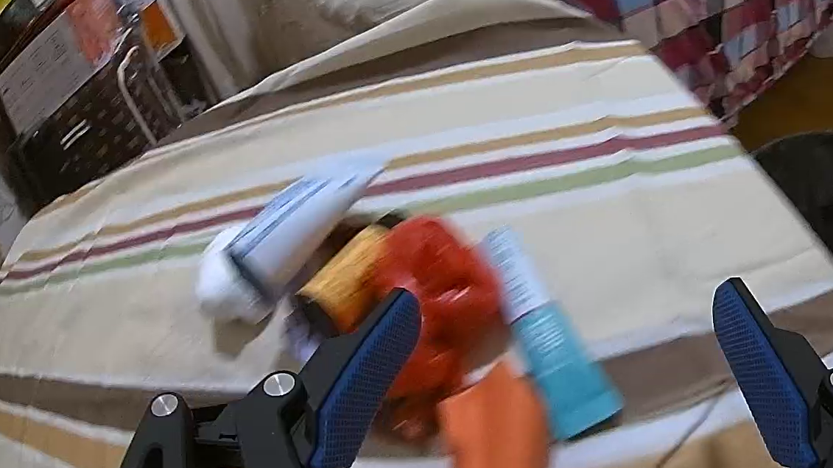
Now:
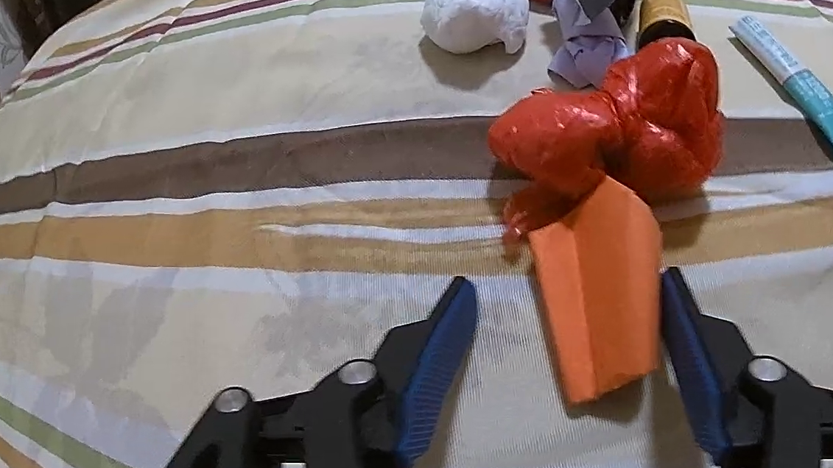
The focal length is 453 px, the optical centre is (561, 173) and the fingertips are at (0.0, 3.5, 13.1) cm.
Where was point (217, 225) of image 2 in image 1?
[107, 452]
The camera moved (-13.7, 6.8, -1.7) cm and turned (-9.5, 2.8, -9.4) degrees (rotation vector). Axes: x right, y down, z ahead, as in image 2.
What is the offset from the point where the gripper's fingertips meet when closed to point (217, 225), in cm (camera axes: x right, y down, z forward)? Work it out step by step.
Match in image 1: (107, 452)
Lens distortion: too large to triangulate
Depth ≈ 12.7 cm
Right of the camera ≈ -12.3 cm
Down from the camera ≈ 1.9 cm
Offset = (right, down, depth) - fingertips = (-12.3, 1.9, 12.7) - (0.0, 3.5, 13.1) = (-12.3, -1.6, -0.4) cm
If I closed now, would that point be between the fingertips? no
